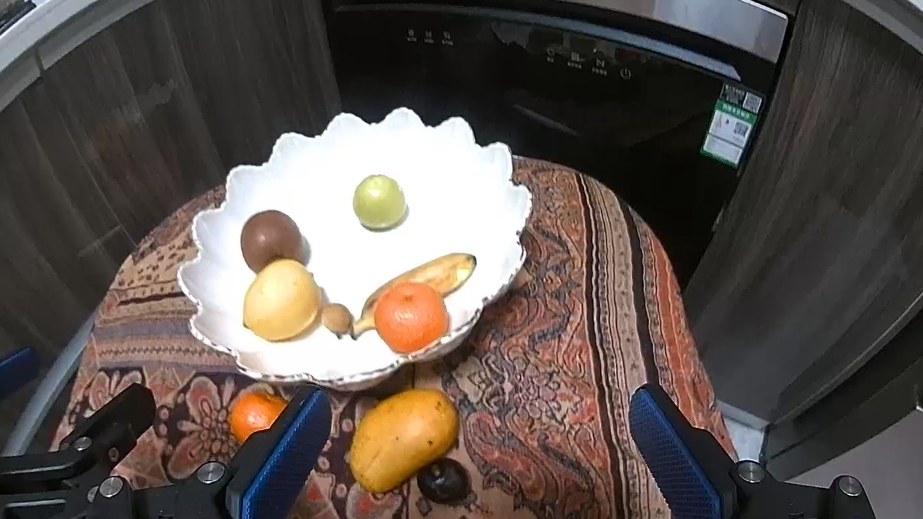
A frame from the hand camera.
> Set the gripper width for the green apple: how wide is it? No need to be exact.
Looks like 45 mm.
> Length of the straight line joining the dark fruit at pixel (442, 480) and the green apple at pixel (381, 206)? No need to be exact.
225 mm or so.
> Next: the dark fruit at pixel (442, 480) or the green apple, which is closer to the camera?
Should be the dark fruit.
